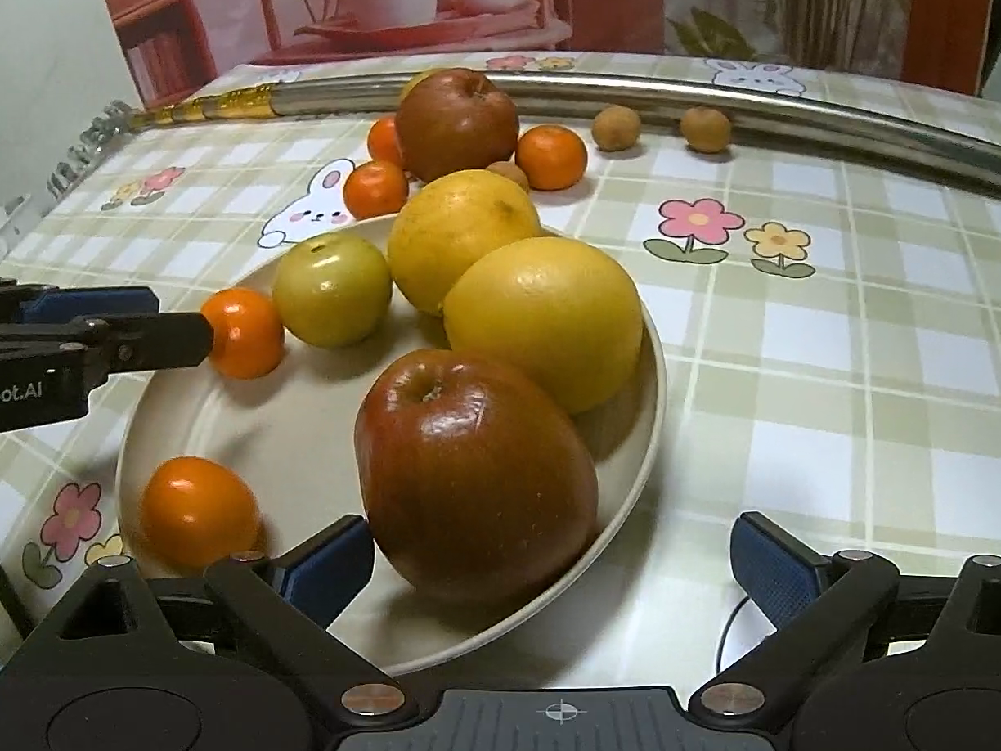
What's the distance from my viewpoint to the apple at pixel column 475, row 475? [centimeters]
It's roughly 14.0 centimeters from the lens.
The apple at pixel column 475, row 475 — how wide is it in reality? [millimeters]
My estimate is 60 millimeters.
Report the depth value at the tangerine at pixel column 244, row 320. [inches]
Estimated at 8.5 inches.
